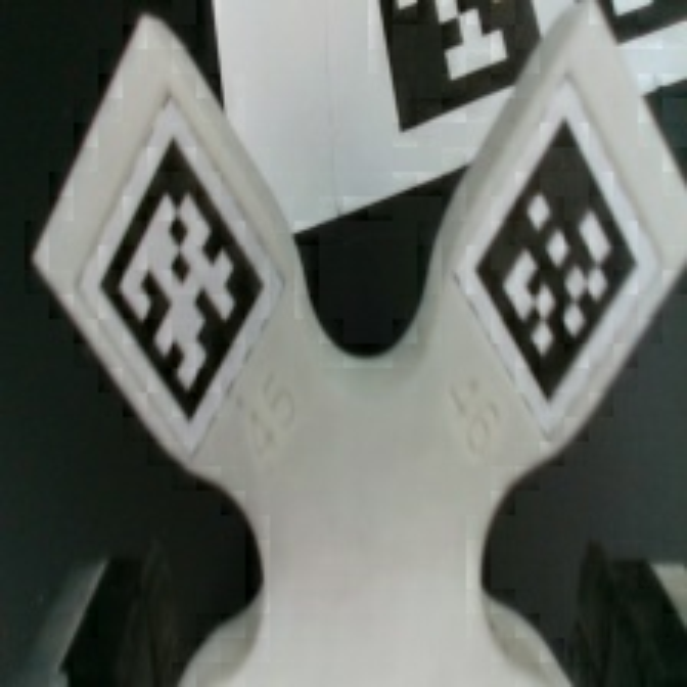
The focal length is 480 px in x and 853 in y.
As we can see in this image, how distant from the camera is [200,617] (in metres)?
0.13

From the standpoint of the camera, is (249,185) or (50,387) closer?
(249,185)

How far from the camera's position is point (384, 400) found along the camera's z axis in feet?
0.28

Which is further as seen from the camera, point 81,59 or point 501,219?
point 81,59

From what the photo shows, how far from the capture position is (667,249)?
0.08 metres

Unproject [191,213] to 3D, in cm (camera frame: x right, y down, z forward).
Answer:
(-2.6, -1.2, 8.0)

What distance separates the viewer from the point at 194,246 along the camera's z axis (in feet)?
0.27

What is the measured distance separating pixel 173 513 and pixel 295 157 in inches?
2.67

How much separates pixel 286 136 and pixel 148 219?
0.07 metres

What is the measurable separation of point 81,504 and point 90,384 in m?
0.02

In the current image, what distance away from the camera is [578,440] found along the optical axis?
134 millimetres

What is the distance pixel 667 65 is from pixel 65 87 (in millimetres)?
189

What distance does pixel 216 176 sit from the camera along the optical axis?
0.262 feet

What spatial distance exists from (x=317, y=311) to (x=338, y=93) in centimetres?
4.1

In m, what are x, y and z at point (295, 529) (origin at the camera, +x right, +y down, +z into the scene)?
(-0.010, 0.020, 0.089)

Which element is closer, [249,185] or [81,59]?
[249,185]

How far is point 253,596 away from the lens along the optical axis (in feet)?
0.42

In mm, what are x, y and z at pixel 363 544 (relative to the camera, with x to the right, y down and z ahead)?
(3, 22, 90)

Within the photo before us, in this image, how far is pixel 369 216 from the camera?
145 mm

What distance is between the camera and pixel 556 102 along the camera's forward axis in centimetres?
7.8

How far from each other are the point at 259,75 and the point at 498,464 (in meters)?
0.10
